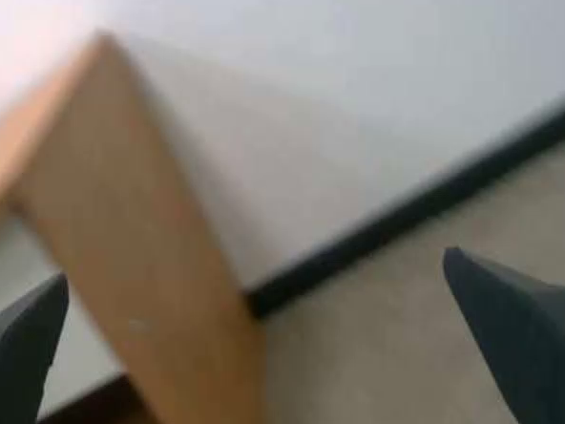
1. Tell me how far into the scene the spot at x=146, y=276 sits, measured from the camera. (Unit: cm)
approx. 48.0 cm
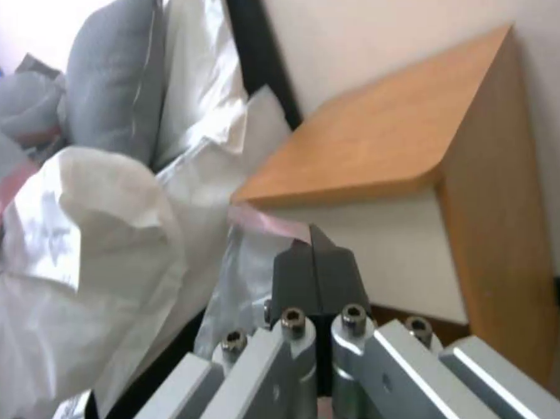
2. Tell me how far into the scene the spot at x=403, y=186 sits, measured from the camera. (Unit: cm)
approx. 29.6 cm
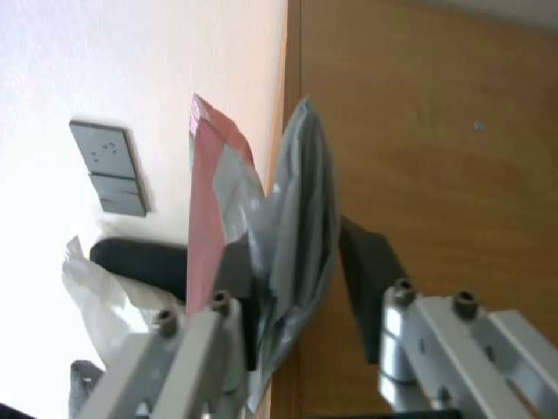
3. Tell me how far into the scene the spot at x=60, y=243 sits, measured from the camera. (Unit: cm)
approx. 66.7 cm
